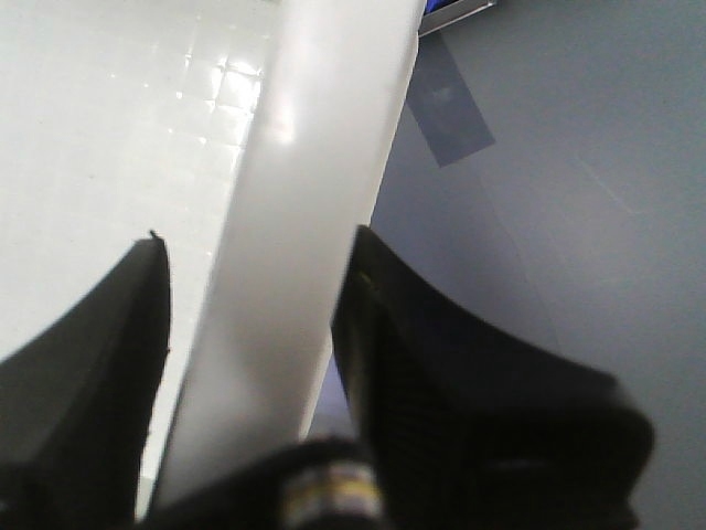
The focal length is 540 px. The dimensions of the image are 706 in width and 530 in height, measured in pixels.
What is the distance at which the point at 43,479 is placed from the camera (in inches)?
2.16

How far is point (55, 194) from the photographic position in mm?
283

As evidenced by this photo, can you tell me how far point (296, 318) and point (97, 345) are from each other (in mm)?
29

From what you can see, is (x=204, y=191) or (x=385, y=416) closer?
(x=385, y=416)

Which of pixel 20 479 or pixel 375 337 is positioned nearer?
pixel 20 479

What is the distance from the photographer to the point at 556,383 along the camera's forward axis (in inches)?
2.44

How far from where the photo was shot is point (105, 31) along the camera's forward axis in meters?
0.269

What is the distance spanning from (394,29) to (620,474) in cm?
6.4

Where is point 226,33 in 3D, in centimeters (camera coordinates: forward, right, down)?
(26.3, -5.9, -10.1)

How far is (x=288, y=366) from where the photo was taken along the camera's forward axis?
85mm

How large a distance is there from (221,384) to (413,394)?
0.028 meters

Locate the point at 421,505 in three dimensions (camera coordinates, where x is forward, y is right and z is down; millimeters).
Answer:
(73, 10, 35)

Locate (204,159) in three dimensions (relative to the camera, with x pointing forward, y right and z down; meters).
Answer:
(0.276, -0.073, -0.043)

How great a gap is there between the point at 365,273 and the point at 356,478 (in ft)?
0.157

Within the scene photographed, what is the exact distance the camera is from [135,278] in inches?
3.88

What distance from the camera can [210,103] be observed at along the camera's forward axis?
10.63 inches

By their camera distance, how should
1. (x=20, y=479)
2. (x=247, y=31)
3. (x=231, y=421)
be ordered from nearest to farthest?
(x=20, y=479) → (x=231, y=421) → (x=247, y=31)

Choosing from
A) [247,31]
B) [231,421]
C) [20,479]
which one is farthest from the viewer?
[247,31]

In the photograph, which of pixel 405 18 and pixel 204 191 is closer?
pixel 405 18

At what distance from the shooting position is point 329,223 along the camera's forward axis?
3.28 inches

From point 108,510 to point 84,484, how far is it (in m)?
0.014

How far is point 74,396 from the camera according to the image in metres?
0.066
